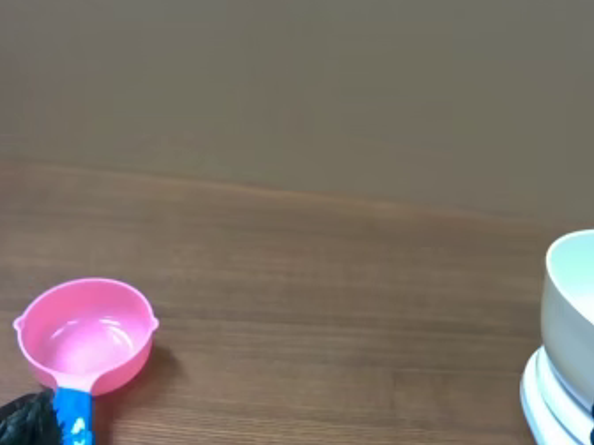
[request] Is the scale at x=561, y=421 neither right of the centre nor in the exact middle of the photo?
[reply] no
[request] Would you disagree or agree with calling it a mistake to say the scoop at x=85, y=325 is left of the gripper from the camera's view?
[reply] disagree
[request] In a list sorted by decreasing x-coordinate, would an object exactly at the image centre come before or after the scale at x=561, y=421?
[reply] after
